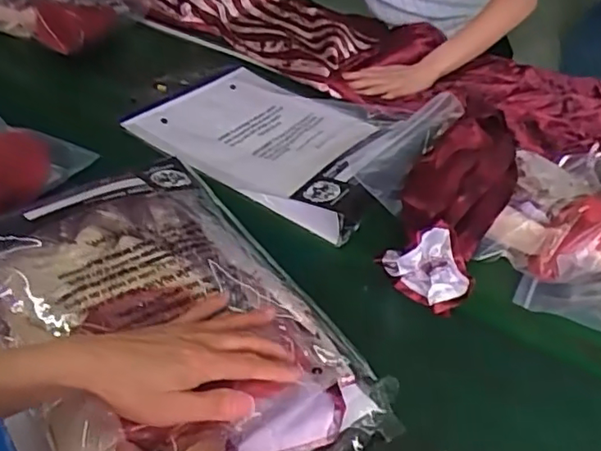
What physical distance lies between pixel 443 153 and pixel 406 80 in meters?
0.330

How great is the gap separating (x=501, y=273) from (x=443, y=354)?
14.7 cm

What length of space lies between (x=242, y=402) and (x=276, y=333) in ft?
0.352

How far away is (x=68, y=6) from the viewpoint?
105.7cm

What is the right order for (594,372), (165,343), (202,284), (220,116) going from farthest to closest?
(220,116) → (594,372) → (202,284) → (165,343)

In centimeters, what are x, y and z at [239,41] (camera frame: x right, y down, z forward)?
(-11.9, -36.1, 119.7)

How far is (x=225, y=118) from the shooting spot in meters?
0.985

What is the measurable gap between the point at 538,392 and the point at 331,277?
0.875ft

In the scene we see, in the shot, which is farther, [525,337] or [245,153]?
[245,153]

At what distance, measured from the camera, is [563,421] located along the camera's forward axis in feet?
1.963

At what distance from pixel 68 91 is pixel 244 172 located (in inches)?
14.10

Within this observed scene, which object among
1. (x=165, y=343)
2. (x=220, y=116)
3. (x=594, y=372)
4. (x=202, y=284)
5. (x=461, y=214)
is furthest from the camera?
(x=220, y=116)

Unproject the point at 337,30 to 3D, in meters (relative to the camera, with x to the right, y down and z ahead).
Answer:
(0.075, -0.395, 1.236)

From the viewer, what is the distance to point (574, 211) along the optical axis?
2.358 ft

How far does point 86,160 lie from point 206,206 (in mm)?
194

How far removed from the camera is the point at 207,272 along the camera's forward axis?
1.960ft

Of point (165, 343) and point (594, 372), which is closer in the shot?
point (165, 343)

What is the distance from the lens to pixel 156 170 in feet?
2.427

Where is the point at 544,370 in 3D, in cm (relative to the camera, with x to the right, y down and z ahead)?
(26.0, 15.4, 64.8)

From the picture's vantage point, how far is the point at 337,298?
0.746 metres

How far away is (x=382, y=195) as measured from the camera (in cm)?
80.3

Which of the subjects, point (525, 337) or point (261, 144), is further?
point (261, 144)

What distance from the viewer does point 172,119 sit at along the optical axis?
963 millimetres
